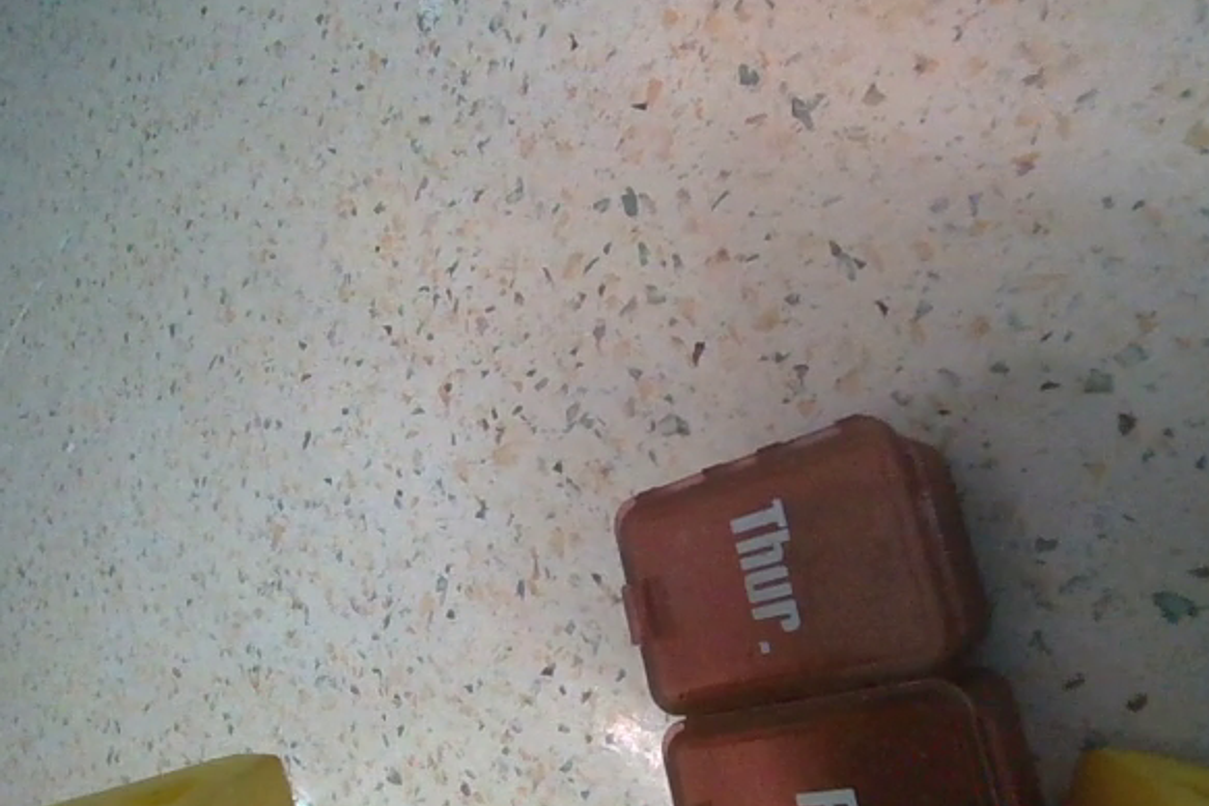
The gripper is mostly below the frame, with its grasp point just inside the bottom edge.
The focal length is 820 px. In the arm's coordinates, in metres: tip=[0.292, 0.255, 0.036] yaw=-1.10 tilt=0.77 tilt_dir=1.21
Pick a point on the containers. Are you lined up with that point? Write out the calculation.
Containers: at (799, 589)
Going straight down, the gripper lands at: (706, 781)
Offset right in the picture ≈ 0.012 m
Offset up in the picture ≈ 0.023 m
Picture right, in the arm's axes = (cos(yaw), sin(yaw)) = (cos(-1.10), sin(-1.10)) = (0.454, -0.891)
Picture up, in the arm's axes = (-sin(yaw), cos(yaw)) = (0.891, 0.454)
Move = offset right · picture right + offset up · picture up = 0.012 · (0.454, -0.891) + 0.023 · (0.891, 0.454) = (0.026, 0.000) m
New position = tip + move = (0.292, 0.255) + (0.026, 0.000) = (0.318, 0.255) m
Length of the move = √(0.026² + 0.000²) = 0.026 m
Lined up (within 0.02 m)? 0.026 ≥ 0.02, so no
